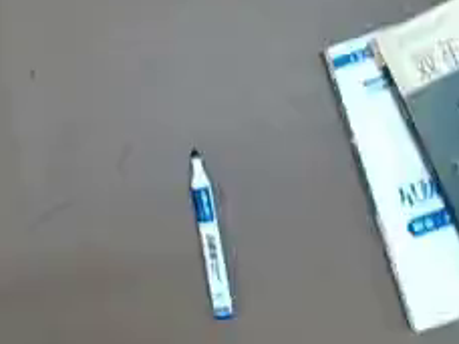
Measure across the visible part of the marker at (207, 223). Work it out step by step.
Physical size ≈ 13.7 cm
Endpoints: (194, 151), (225, 319)
Apparent size = sqrt((225 - 194)^2 + (319 - 151)^2) = 171 px
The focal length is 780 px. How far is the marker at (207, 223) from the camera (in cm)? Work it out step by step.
Depth = focal length * physical size / apparent size = 780 * 13.7 / 171 = 62.5 cm
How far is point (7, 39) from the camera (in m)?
0.61
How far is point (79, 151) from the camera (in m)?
0.62
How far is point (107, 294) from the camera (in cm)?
63.1
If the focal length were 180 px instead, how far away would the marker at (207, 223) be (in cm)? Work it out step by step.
Depth = focal length * physical size / apparent size = 180 * 13.7 / 171 = 14.4 cm
